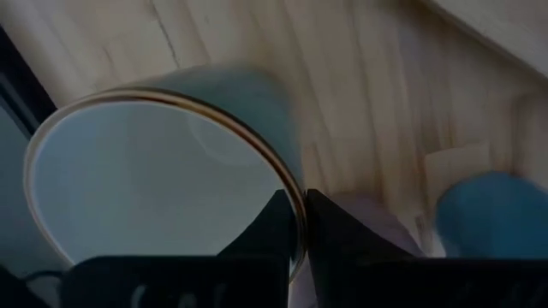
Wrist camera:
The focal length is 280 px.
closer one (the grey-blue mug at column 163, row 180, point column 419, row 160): the grey-blue mug at column 163, row 180
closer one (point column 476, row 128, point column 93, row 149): point column 93, row 149
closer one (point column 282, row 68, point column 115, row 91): point column 115, row 91
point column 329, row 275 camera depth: 0.073 m
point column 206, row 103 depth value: 0.085 m
